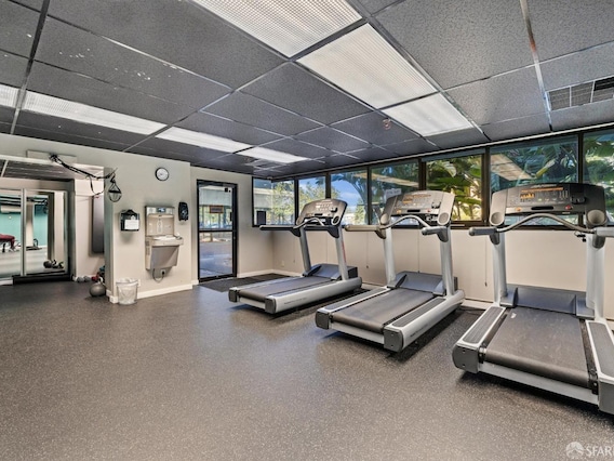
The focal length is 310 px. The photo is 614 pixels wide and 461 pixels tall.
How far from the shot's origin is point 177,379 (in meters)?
2.58

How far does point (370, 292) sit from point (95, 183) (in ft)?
22.9

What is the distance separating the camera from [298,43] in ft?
7.12

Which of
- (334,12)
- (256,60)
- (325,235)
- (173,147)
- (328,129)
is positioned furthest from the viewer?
(325,235)

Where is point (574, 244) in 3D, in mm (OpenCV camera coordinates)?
(3556, 181, 4255)

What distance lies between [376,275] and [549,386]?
385cm

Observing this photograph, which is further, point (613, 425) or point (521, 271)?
point (521, 271)

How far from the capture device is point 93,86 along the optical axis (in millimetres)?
2675

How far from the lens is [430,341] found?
3.56 m

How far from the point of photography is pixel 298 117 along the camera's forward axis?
3619 millimetres

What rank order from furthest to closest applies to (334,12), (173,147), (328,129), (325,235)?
(325,235), (173,147), (328,129), (334,12)

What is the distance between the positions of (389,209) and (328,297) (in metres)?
1.74

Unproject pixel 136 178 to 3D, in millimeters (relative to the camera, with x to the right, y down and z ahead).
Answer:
(-3011, -923, 5247)

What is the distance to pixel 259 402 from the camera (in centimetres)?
229

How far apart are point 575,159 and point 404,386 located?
160 inches

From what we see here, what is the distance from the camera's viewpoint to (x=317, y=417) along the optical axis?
2130 millimetres

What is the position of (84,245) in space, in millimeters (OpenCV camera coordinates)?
(-5535, 364, 7338)

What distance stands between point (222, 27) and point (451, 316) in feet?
14.6

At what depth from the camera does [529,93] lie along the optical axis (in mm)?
3026

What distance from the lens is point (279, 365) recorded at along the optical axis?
289cm

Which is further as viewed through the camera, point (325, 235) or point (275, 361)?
point (325, 235)

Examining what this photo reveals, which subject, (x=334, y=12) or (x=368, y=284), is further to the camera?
(x=368, y=284)

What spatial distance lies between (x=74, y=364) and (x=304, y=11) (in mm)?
3521
